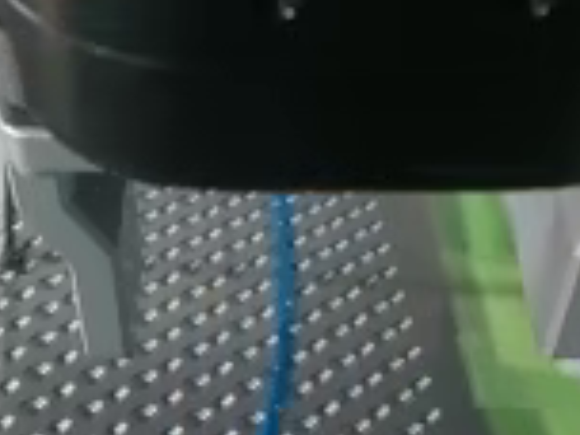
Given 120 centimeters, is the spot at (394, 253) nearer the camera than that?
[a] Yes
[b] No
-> [a]
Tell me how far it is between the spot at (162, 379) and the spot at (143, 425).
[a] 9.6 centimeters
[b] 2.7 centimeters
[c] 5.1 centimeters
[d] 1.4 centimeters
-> [b]
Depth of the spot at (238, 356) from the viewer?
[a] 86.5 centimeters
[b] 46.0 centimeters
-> [b]
